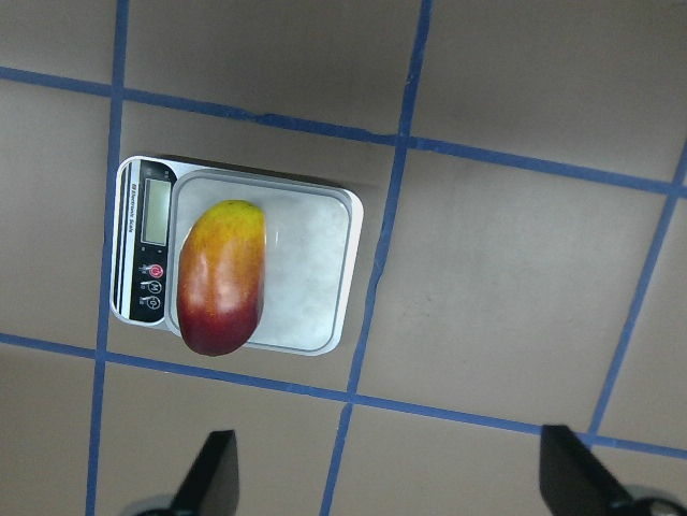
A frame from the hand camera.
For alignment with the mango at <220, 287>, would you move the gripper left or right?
Left, no doubt.

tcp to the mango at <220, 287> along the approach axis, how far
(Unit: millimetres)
Close to 207 mm.

